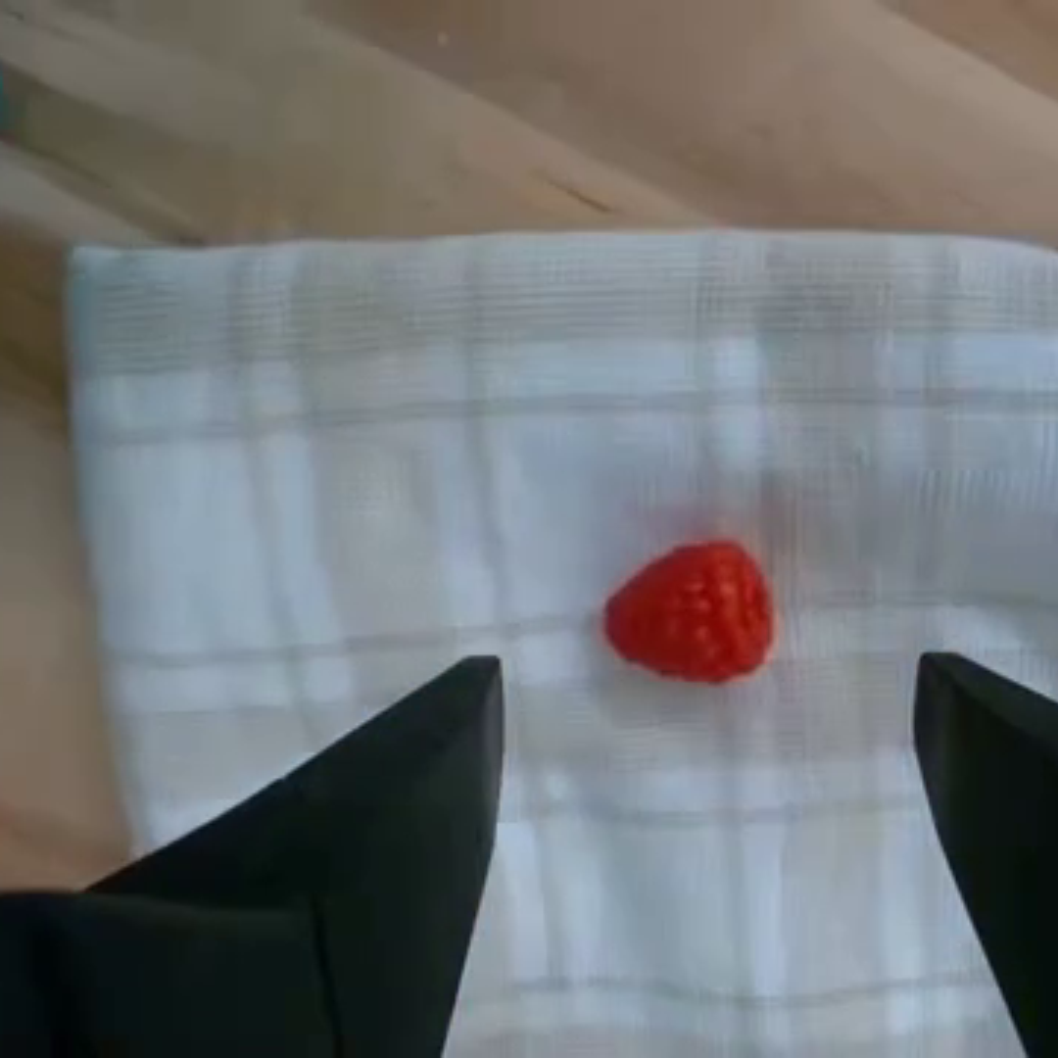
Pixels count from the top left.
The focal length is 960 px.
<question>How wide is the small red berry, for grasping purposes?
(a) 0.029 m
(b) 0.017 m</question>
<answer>a</answer>
